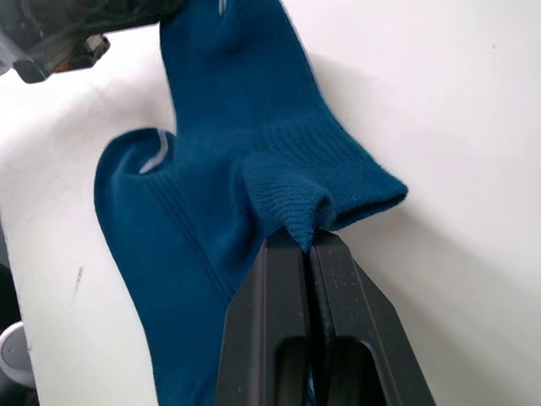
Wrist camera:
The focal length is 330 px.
farther-by the spot at pixel [505, 324] vs the spot at pixel [241, 288] = 2.2 inches.
farther-by the spot at pixel [182, 219] vs the spot at pixel [265, 264] = 4.4 inches.
farther-by the spot at pixel [115, 195] vs the spot at pixel [50, 368] = 1.3 inches.
the spot at pixel [115, 195] to the spot at pixel [265, 264] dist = 6.9 inches.
the spot at pixel [260, 178] camera depth = 4.4 inches.
Euclidean the spot at pixel [241, 288]–the spot at pixel [260, 178] = 2.1 inches.
